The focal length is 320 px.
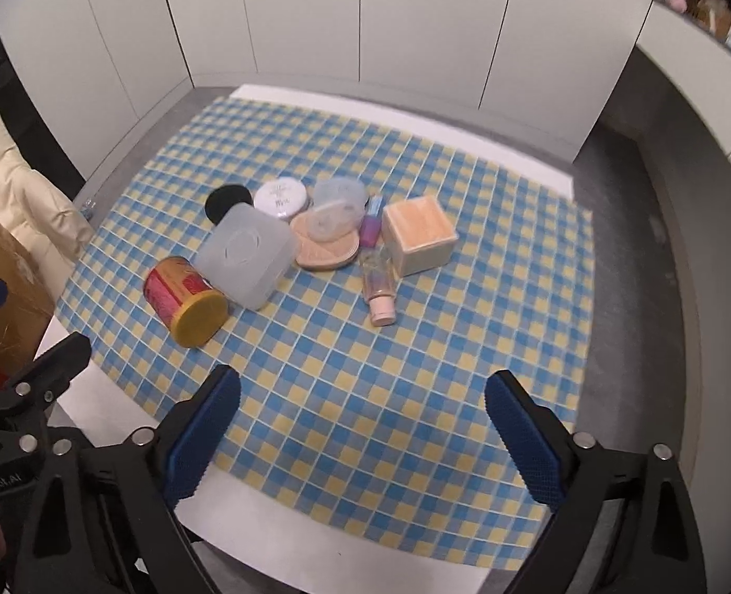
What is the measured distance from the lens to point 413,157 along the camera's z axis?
358 millimetres

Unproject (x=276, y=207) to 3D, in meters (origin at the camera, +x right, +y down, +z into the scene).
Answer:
(-0.089, -0.089, 0.303)

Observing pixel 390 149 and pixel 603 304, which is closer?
pixel 390 149

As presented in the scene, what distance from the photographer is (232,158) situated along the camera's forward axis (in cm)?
35.5

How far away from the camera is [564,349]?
10.46 inches

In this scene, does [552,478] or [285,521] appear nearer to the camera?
[552,478]

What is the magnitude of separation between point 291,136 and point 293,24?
94.9 centimetres

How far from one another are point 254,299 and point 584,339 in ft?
1.041

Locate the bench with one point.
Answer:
[306, 569]

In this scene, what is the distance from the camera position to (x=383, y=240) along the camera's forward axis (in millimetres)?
305

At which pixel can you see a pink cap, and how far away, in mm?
(383, 311), 257 mm

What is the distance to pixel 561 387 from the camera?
251 mm

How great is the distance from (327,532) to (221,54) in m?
1.614

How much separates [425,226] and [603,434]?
0.848m

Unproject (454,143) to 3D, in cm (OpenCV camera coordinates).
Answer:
(11.6, -19.8, 37.2)

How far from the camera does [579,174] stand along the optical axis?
3.310 feet

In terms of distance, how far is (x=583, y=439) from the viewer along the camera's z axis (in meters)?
0.066

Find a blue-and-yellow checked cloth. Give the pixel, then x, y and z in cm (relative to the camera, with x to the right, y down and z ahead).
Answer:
(410, 370), at (3.7, 6.0, 25.8)

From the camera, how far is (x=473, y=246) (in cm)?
30.8

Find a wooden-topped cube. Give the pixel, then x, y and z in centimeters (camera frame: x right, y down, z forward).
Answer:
(418, 237), at (4.4, -4.9, 25.8)

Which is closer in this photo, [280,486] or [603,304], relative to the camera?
[280,486]
